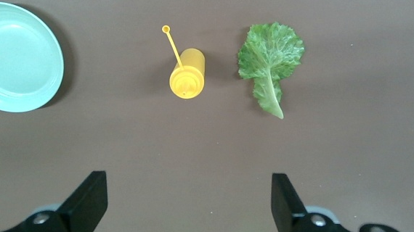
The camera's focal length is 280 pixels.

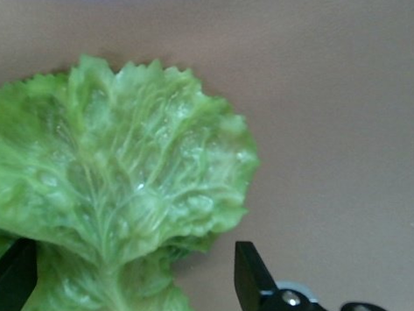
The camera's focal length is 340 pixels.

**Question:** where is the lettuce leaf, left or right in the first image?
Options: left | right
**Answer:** right

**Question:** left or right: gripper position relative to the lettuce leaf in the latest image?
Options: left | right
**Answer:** right

